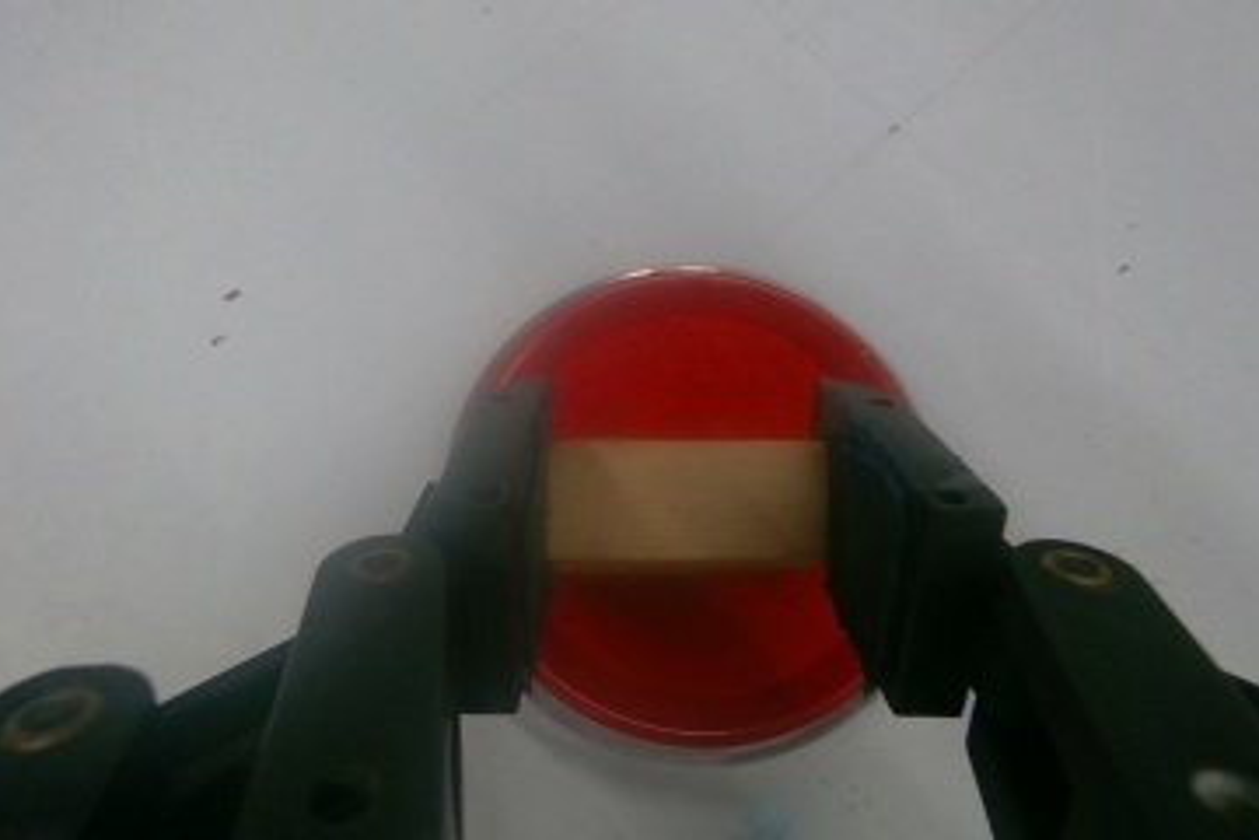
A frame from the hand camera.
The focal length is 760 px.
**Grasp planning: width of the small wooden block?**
15 millimeters

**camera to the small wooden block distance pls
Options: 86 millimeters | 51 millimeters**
86 millimeters

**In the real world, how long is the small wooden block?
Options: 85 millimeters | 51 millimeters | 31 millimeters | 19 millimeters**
31 millimeters

